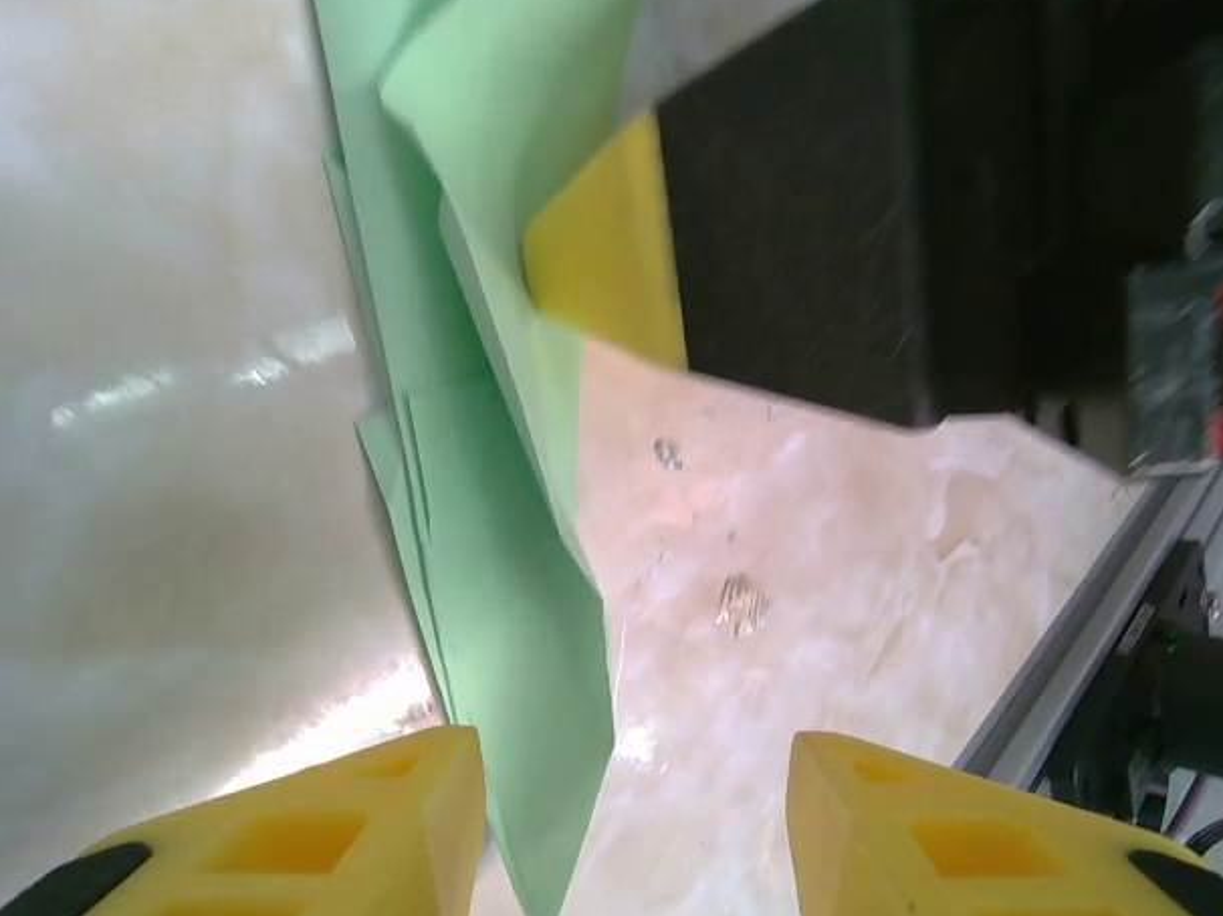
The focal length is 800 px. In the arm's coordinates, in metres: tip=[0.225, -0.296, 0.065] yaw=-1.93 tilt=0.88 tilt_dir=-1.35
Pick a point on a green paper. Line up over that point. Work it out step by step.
Green paper: pixel (507, 136)
Going straight down, the gripper lands at: (420, 683)
Error right in the picture ~ 0.015 m
Error up in the picture ~ 0.092 m
Picture right, in the arm's axes = (cos(yaw), sin(yaw)) = (cos(-1.93), sin(-1.93)) = (-0.352, -0.936)
Picture up, in the arm's axes = (-sin(yaw), cos(yaw)) = (0.936, -0.352)
Move = error right * picture right + error up * picture up = 0.015 * (-0.352, -0.936) + 0.092 * (0.936, -0.352) = (0.081, -0.046) m
Target = tip + move = (0.225, -0.296) + (0.081, -0.046) = (0.306, -0.342) m
Length of the move = sqrt(0.081**2 + (-0.046)**2) = 0.093 m
Lined up before moving (within 0.02 m)? 0.093 >= 0.02, so no
